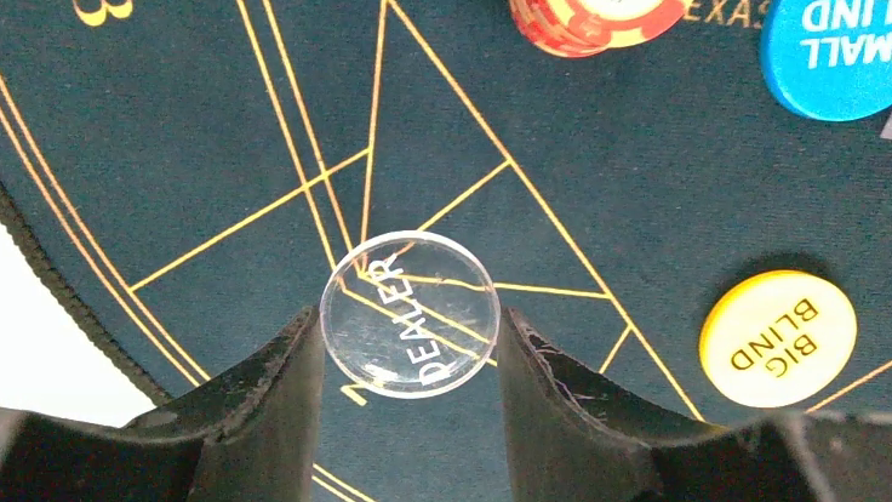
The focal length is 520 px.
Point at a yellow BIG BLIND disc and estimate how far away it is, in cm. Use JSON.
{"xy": [781, 324], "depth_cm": 17.4}
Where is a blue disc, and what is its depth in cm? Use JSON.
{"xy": [848, 20], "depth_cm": 14.5}
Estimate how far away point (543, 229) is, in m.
0.169
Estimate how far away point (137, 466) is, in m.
0.045
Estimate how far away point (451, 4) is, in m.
0.149
